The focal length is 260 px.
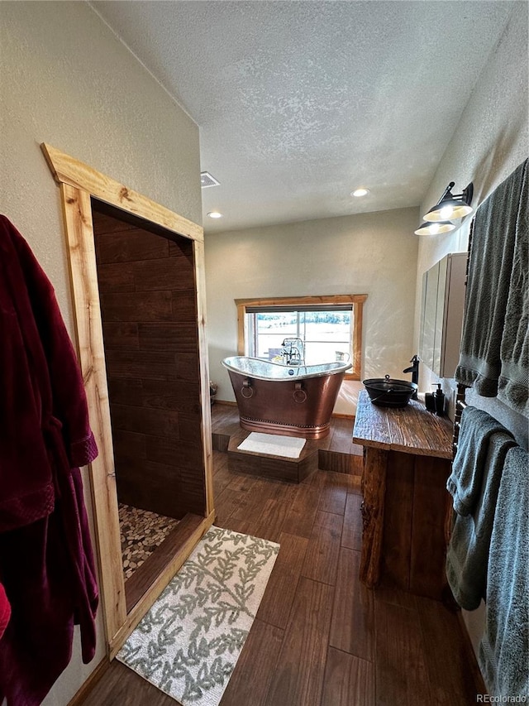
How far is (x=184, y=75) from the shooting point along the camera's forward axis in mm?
1325

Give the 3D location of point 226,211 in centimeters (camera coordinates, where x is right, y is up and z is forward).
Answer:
(-46, 169, 314)

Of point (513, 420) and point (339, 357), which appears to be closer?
point (513, 420)

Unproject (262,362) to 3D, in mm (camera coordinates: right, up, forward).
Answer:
(-30, -145, 3844)

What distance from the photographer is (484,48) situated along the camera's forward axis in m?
1.21

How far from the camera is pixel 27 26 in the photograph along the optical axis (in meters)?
0.82

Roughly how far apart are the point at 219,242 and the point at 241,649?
4.12 metres

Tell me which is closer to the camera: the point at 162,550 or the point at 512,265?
the point at 512,265

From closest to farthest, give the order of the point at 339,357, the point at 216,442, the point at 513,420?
the point at 513,420, the point at 216,442, the point at 339,357

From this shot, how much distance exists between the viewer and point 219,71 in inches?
51.5

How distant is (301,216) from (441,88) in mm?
2005

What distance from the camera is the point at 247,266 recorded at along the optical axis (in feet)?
12.6

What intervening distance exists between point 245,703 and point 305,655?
31 cm

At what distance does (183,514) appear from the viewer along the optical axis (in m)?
2.00

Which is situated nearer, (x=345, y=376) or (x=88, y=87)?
(x=88, y=87)

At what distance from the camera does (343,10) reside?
105cm

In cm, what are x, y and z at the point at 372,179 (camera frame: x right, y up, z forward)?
(100, 160, 242)

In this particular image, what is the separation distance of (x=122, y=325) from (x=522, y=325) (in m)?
2.16

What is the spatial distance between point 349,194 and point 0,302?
118 inches

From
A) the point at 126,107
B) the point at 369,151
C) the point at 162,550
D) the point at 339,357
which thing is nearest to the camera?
the point at 126,107

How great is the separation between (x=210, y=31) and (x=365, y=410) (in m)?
2.15

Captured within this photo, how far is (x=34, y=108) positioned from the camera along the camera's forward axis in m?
0.84

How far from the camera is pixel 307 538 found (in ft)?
6.10
